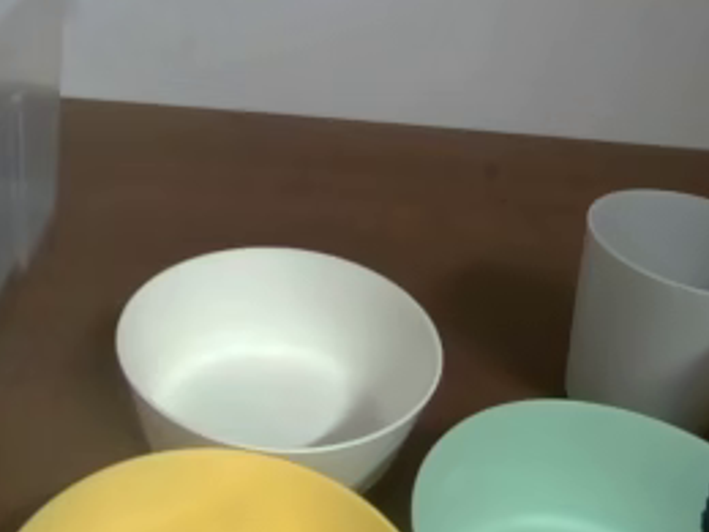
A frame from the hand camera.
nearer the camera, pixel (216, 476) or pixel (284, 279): pixel (216, 476)
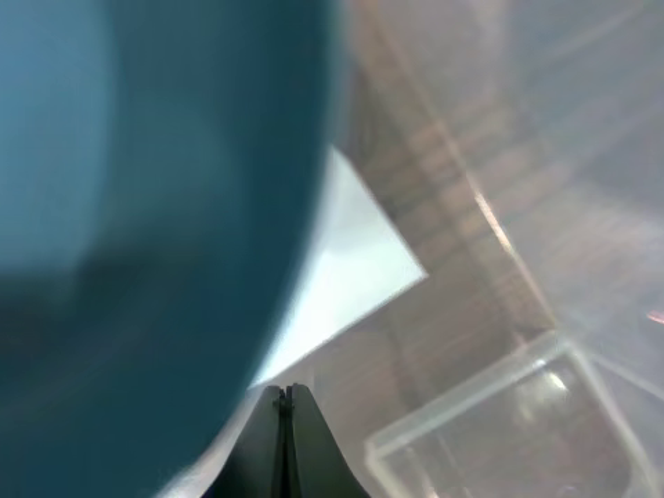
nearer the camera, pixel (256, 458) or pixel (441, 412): pixel (256, 458)
